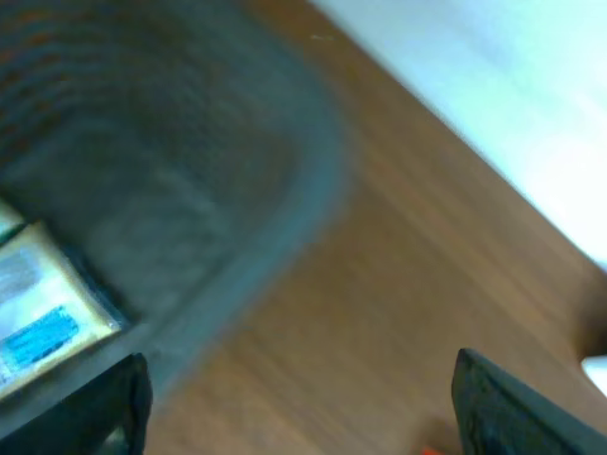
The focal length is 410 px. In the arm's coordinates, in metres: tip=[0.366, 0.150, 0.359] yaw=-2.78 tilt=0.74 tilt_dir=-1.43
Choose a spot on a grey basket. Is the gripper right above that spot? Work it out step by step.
Grey basket: pixel (153, 138)
Spot straight below the gripper: (233, 345)
Gap right in the image ≈ -0.095 m
Gap up in the image ≈ 0.206 m
Image right, in the arm's axes = (cos(yaw), sin(yaw)) = (cos(-2.78), sin(-2.78)) = (-0.935, -0.354)
Image up, in the arm's axes = (-sin(yaw), cos(yaw)) = (0.354, -0.935)
Move = gap right · image right + gap up · image up = -0.095 · (-0.935, -0.354) + 0.206 · (0.354, -0.935) = (0.162, -0.159) m
New position = tip + move = (0.366, 0.150) + (0.162, -0.159) = (0.528, -0.009) m
Distance to move = √(0.162² + (-0.159)²) = 0.227 m
Lined up (within 0.02 m)? 0.227 ≥ 0.02, so no
